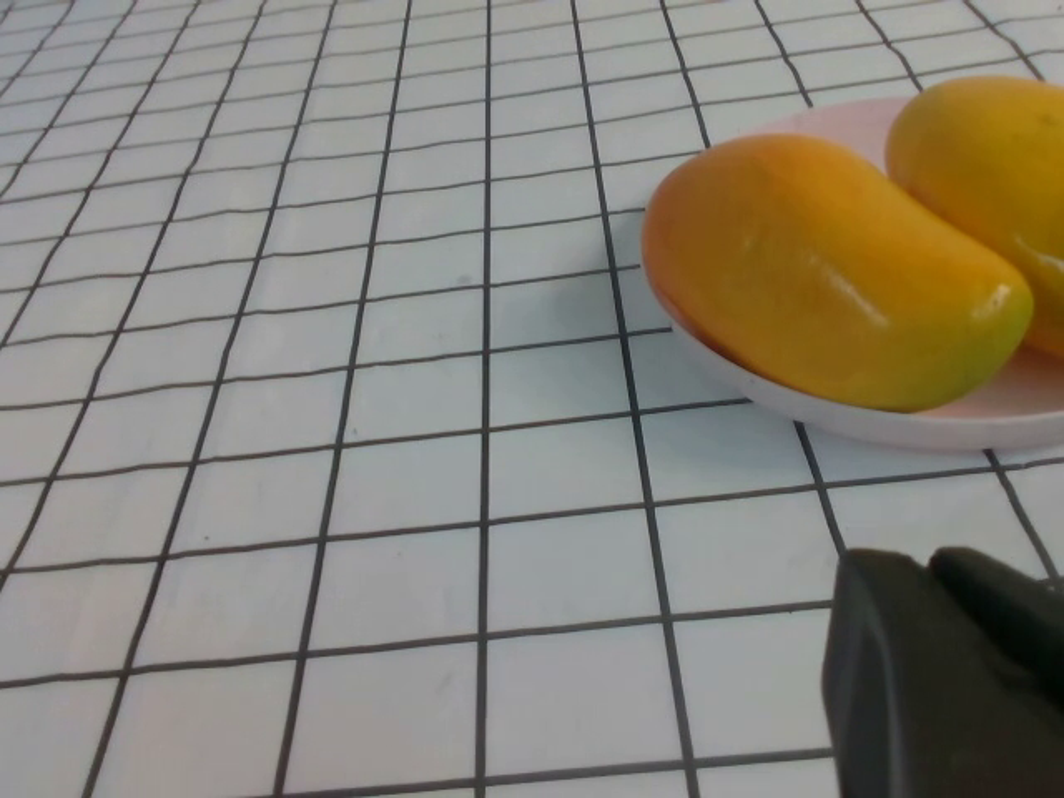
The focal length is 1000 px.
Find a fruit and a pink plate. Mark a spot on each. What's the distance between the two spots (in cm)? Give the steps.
Fruit: pixel (792, 258), depth: about 28.2 cm
Pink plate: pixel (1018, 411), depth: about 29.5 cm
Offset across the image: about 8.1 cm
Depth offset = 29.5 - 28.2 = 1.3 cm
Distance = sqrt(offset across the image^2 + depth offset^2) = sqrt(8.1^2 + 1.3^2) = 8.2 cm
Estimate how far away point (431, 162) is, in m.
0.47
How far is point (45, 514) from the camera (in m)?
0.34
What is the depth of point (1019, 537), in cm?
26.8
